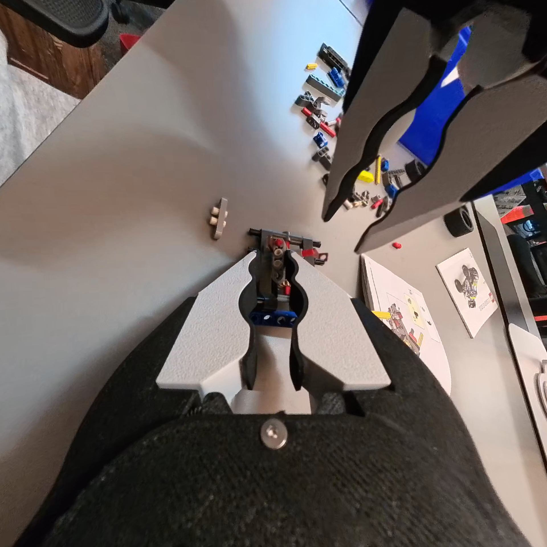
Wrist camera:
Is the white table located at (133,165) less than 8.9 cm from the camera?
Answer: No
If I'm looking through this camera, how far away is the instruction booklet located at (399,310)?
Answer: 21 cm
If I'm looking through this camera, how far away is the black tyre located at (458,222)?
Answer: 36 cm
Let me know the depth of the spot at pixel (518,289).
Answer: 48 cm
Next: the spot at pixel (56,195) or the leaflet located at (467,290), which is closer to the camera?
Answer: The spot at pixel (56,195)
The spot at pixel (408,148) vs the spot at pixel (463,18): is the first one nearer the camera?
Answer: No
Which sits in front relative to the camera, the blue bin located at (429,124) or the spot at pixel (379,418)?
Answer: The spot at pixel (379,418)
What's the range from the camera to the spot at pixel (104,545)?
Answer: 4 cm
